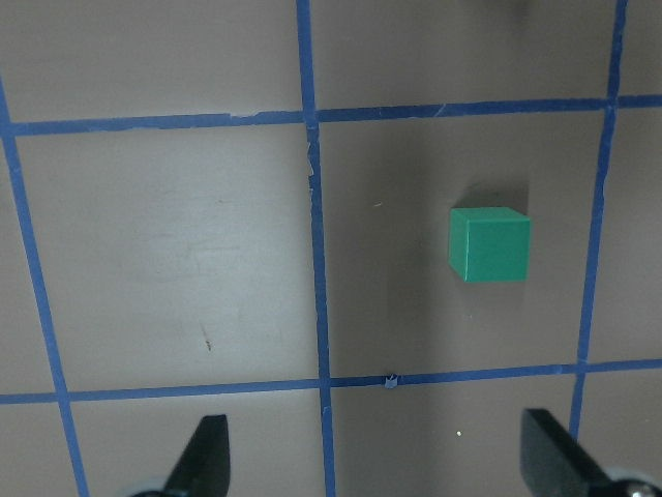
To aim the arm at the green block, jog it 108 millimetres right and 40 millimetres up.
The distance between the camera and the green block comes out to 371 millimetres.
